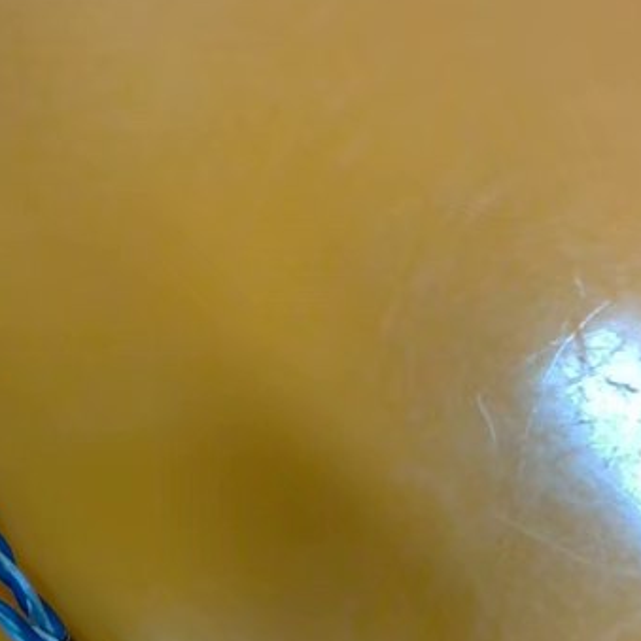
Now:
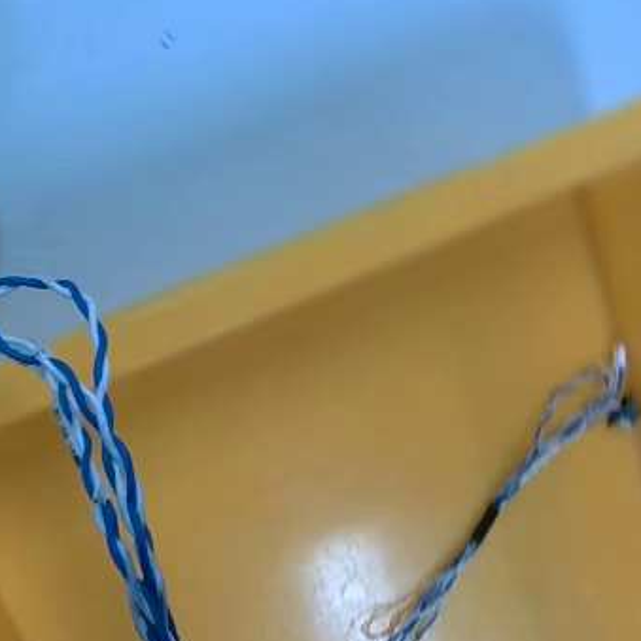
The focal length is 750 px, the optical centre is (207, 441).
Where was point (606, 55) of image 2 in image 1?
out of view
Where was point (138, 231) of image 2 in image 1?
out of view
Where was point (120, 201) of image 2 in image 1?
out of view
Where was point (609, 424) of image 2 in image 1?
out of view
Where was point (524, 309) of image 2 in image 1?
out of view
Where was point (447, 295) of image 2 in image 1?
out of view
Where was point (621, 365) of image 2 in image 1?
out of view
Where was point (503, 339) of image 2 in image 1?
out of view
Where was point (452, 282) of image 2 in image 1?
out of view
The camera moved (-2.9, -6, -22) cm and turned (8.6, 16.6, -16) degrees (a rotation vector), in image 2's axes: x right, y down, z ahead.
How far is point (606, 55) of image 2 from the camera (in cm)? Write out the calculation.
In image 1: out of view, so can't triangulate
Estimated depth ≈ 27.4 cm
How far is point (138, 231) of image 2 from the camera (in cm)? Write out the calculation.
In image 1: out of view, so can't triangulate
Estimated depth ≈ 26.4 cm
